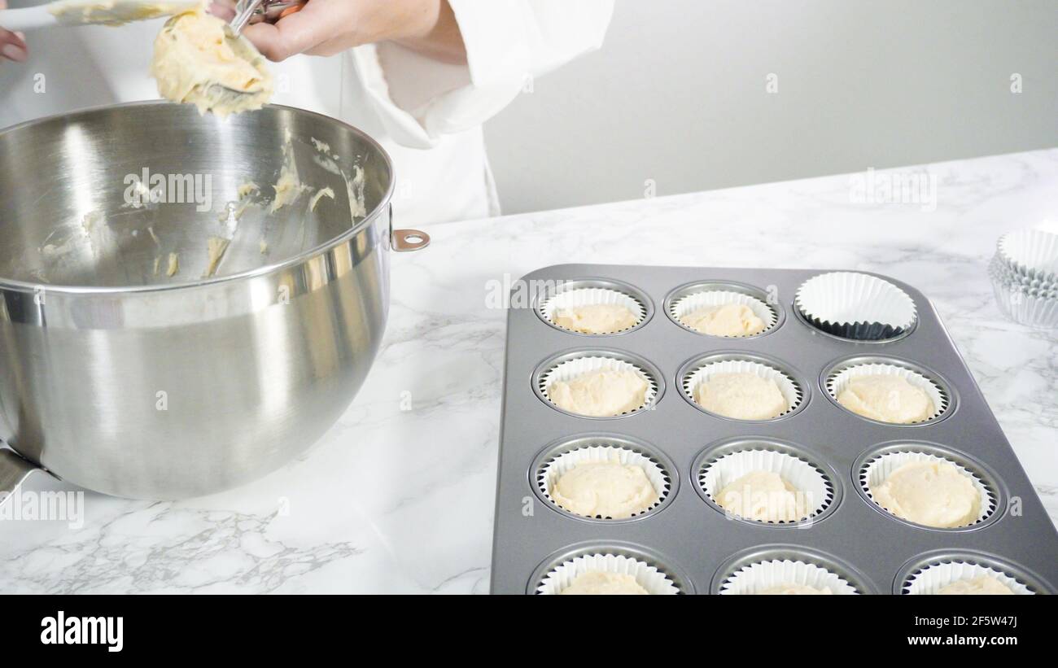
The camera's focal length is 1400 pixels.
Q: How much distance separates the camera from the white paper cupcake liner near x=607, y=565? Give it in cm.
A: 65.0
Q: how far away is the batter in scoop near x=208, y=66 from the camera in this shot
Give it in cm.
A: 66.8
Q: Can you tell how far point x=961, y=401 is from the camera? Give it in cm.
A: 74.4
Q: Find the depth of point x=95, y=521. Give it in cm.
A: 67.9
Q: What is the distance between the camera and point x=726, y=398? Give it in cm.
A: 74.5
Q: In this image, is point x=1046, y=443 over 100 cm away from the camera? (Y/N)
A: N
Q: How long would a straight line from the white paper cupcake liner near x=607, y=565 to the batter in scoop near x=208, y=66 be? Give it in cm.
A: 30.3
